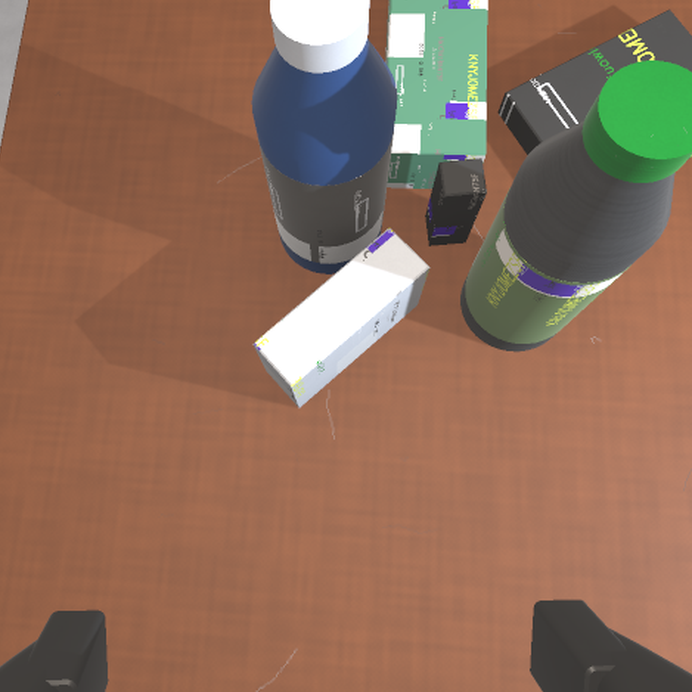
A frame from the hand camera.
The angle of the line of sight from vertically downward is 15°.
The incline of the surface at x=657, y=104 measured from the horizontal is 0°.
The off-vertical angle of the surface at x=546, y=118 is 90°.
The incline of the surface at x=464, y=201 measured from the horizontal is 89°.
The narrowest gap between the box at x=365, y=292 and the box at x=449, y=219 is 2.6 cm.
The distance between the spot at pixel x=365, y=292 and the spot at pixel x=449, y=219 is 6.3 cm.
